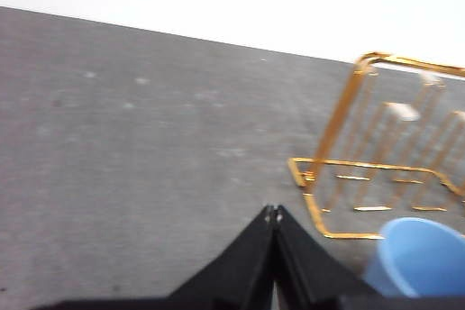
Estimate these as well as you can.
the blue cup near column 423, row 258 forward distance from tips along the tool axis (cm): 13.8
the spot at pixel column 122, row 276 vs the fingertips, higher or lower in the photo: lower
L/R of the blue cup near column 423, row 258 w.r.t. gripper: right
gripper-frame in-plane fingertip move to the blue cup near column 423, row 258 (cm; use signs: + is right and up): 11.1, -11.9
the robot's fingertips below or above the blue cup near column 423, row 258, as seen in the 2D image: above
